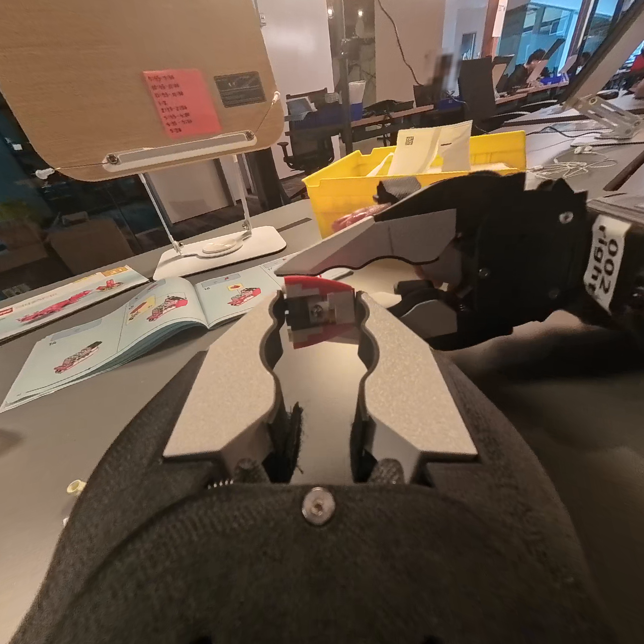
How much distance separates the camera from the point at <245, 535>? 4.6 centimetres
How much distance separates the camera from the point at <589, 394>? 18.3 centimetres
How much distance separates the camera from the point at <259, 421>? 6.9 centimetres
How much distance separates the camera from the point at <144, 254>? 55.8 centimetres
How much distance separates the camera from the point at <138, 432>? 6.7 centimetres
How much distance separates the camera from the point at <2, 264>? 207.6 centimetres
